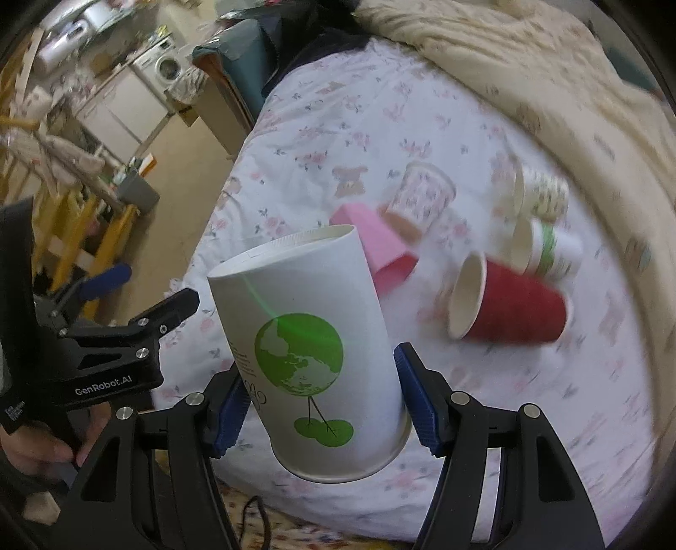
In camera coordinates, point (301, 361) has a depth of 0.07 m.
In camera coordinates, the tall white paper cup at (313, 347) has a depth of 0.07 m.
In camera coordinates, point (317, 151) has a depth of 0.38 m.
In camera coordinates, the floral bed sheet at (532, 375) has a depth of 0.21 m.
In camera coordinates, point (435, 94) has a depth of 0.39 m.
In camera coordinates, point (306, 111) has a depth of 0.42 m.
